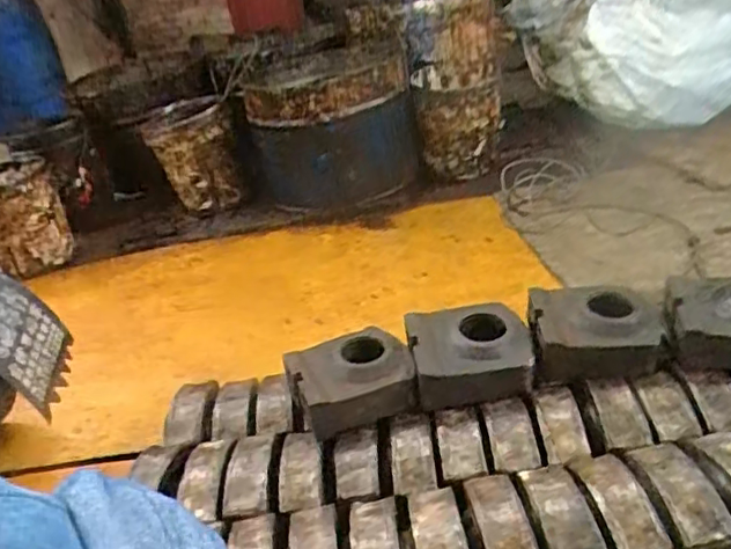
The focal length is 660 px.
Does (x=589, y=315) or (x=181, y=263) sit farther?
(x=181, y=263)

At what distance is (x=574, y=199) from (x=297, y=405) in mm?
1372

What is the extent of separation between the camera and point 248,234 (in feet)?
7.572

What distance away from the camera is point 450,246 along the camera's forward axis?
1.909 metres

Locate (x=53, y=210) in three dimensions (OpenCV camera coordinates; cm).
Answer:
(-110.3, -22.7, 233.7)

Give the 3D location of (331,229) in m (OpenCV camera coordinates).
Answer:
(-0.112, -0.146, 2.157)

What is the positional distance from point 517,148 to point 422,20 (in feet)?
2.078

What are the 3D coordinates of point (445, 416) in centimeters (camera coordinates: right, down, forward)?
(12.3, 21.6, 100.8)

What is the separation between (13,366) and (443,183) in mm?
1468

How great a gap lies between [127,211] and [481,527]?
2.368m

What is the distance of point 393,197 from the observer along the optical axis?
2266 millimetres

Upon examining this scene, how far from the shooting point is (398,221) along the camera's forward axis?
2.115 m

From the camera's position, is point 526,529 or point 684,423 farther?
point 684,423

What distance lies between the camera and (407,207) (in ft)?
7.523

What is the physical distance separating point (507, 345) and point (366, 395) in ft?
0.761

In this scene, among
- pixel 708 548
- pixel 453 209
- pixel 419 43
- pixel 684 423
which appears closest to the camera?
pixel 708 548

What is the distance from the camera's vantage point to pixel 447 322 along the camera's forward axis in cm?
107.5

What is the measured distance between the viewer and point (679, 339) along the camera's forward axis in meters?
1.013

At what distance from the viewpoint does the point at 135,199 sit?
106.35 inches

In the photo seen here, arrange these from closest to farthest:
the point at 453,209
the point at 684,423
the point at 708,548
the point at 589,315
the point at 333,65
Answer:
1. the point at 708,548
2. the point at 684,423
3. the point at 589,315
4. the point at 453,209
5. the point at 333,65

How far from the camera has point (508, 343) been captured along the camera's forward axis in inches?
40.36

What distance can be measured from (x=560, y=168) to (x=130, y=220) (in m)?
1.776

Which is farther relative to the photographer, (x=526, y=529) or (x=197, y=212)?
(x=197, y=212)
